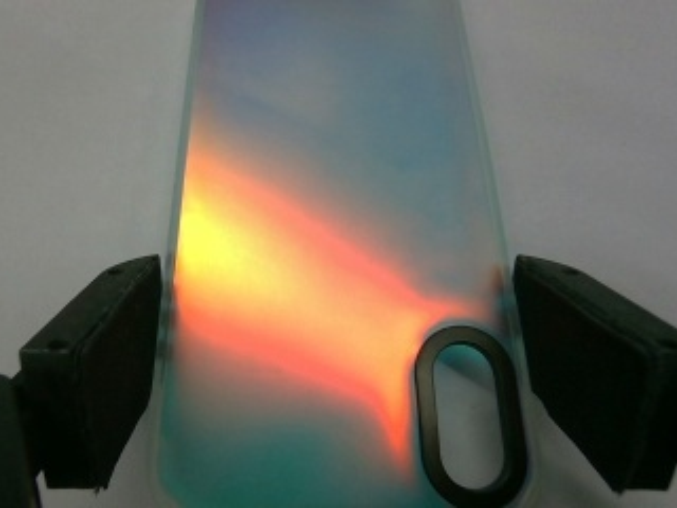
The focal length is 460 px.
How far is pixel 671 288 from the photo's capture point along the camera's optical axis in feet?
0.376

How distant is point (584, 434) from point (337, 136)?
0.286 ft

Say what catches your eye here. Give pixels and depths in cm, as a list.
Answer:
- case (324, 212): 11.6 cm

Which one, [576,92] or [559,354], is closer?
[559,354]

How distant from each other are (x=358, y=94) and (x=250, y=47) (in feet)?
0.118

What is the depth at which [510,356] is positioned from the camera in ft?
0.288

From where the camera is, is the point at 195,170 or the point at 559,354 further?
the point at 195,170

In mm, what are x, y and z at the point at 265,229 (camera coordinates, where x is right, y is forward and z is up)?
(-18, 113, 6)

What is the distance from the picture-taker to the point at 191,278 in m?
0.093

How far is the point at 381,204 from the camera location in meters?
0.118

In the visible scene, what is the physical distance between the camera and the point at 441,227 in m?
0.116

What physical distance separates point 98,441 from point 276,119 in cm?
9.2

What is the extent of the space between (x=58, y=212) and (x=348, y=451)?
0.091 meters

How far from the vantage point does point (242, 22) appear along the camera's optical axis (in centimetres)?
13.8

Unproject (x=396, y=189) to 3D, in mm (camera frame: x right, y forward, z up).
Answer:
(15, 119, 17)

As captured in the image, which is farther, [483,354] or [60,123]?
[60,123]

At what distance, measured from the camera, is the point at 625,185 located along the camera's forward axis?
124 mm

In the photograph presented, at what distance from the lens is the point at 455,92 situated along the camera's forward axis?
13.2 cm
